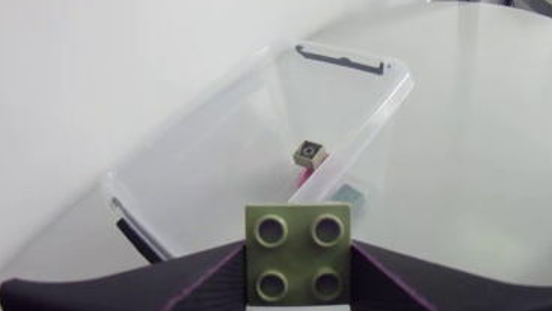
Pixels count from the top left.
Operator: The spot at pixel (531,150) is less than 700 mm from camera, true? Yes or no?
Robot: Yes.
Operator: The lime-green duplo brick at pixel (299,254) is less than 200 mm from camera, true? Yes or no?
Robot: Yes.
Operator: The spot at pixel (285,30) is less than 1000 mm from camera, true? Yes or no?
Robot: Yes.
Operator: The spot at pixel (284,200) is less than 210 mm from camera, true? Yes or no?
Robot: No.
